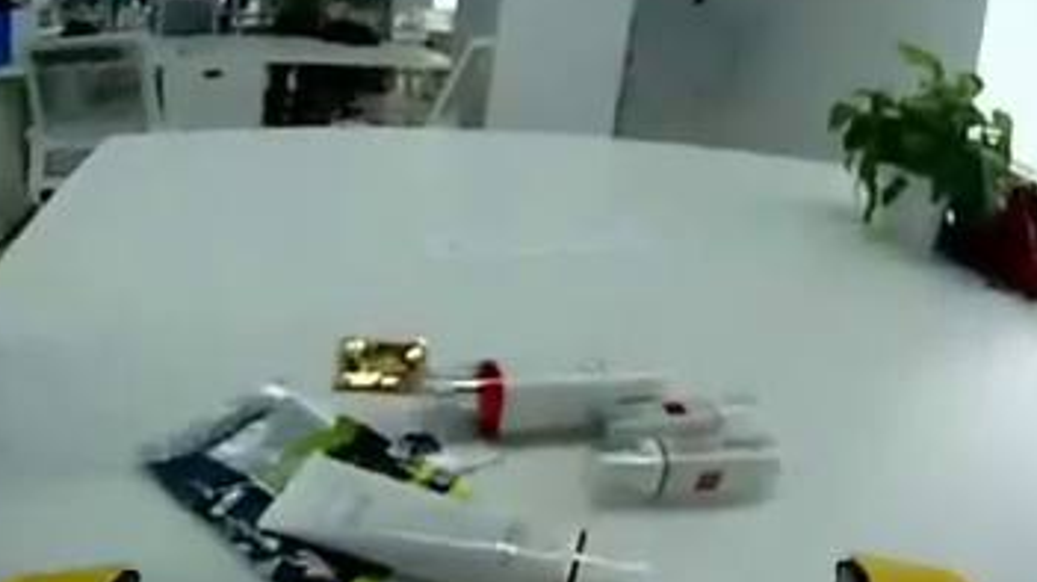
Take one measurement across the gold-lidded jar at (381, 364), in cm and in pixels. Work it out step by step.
Physical size ≈ 6.4 cm
Edges: (338, 364), (426, 364)
Apparent size = 426 - 338 = 88 px
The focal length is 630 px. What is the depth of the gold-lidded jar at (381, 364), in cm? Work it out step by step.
Depth = focal length * physical size / apparent size = 630 * 6.4 / 88 = 45.8 cm
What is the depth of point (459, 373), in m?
0.450
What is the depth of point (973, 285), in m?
0.807
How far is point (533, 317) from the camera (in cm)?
54.1
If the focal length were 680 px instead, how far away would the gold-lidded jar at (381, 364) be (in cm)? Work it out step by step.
Depth = focal length * physical size / apparent size = 680 * 6.4 / 88 = 49.5 cm
